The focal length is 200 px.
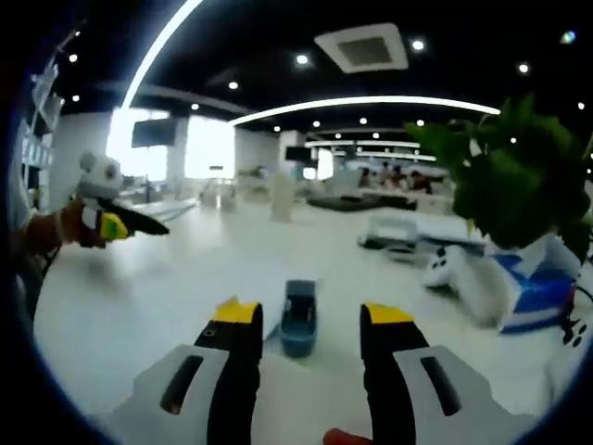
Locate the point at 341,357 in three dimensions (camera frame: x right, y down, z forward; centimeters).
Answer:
(2.4, 10.6, 11.8)

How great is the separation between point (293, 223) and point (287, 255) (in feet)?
0.753

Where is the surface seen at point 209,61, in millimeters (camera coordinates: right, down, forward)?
(-1732, -2679, 2303)

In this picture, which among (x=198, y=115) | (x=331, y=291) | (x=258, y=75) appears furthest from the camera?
(x=198, y=115)

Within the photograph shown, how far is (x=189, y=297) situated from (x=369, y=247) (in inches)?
12.32

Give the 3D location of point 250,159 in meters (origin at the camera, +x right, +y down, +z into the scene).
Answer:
(-1.758, -1.669, 5.555)

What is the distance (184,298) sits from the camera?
16.9 centimetres

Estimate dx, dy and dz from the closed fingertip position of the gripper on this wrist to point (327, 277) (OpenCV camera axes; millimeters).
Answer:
(12, 26, 122)

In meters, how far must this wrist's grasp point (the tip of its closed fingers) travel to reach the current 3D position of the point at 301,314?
0.027

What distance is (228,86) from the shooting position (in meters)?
3.369

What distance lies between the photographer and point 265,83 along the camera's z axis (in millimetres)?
3367

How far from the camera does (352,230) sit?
49.9cm

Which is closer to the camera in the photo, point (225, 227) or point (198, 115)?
point (225, 227)

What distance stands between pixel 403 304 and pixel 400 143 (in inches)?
239.61

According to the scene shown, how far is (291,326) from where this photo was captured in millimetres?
127

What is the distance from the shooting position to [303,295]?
128 mm

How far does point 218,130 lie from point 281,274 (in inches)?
221.81

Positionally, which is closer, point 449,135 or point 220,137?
point 449,135

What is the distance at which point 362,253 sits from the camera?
0.339 metres

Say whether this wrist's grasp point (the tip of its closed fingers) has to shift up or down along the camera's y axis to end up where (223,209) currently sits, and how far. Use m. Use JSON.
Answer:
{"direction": "up", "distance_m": 0.079}

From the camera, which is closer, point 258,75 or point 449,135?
point 449,135

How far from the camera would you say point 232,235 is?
0.405 m

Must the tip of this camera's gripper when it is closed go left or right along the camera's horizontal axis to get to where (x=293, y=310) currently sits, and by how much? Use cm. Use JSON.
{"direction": "left", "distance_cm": 2.3}

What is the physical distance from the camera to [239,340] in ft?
0.223

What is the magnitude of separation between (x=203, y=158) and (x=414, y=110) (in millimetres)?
5609

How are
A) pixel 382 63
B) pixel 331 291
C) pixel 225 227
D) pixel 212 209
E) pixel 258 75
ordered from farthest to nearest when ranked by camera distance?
pixel 258 75 > pixel 382 63 > pixel 212 209 > pixel 225 227 > pixel 331 291

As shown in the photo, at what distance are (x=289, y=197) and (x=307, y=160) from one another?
4073 millimetres
